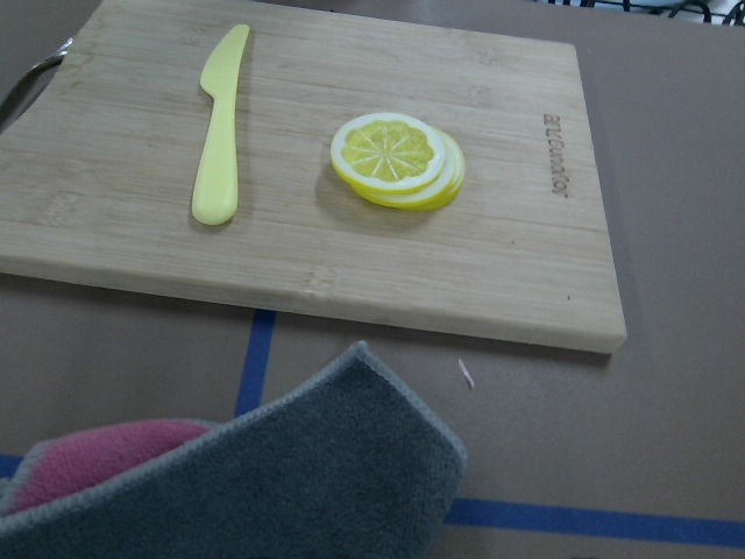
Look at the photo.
To pick up the pink cloth at (x=68, y=465), how wide is it across? 19mm
